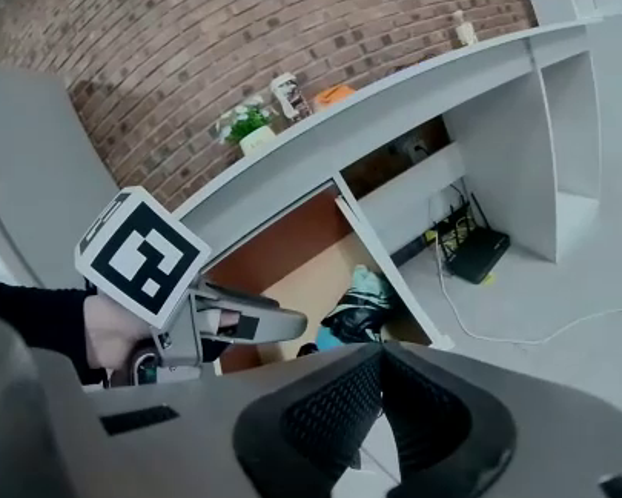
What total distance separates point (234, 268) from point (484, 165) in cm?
80.1

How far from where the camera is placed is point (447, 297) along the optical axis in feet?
2.422

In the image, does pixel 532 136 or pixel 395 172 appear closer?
pixel 532 136

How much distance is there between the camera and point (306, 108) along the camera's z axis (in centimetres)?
69.6

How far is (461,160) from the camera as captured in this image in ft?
2.347

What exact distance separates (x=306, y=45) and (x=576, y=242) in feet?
3.972

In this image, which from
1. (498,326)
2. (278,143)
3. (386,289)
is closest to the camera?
(278,143)

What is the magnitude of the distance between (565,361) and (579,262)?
355 mm

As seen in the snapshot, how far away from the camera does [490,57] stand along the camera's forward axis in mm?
253

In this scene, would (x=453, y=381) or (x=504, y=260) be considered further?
(x=504, y=260)

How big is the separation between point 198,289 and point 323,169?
239mm

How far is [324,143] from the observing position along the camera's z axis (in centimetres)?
31.9

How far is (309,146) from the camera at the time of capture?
31.8 cm

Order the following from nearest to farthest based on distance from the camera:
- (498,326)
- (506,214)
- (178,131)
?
(498,326), (506,214), (178,131)

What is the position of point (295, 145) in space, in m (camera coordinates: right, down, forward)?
(-0.027, -0.144, 0.314)

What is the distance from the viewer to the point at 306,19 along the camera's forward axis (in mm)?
616

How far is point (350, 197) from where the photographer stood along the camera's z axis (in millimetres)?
358

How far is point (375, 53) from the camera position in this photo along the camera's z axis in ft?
2.199

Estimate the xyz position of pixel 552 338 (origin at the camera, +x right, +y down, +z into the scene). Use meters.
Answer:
(0.631, 0.278, 0.395)

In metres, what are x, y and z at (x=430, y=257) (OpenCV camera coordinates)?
(0.520, 0.046, 0.924)

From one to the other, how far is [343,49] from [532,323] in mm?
1124

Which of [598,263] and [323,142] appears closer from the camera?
[323,142]

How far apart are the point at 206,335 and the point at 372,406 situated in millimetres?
137
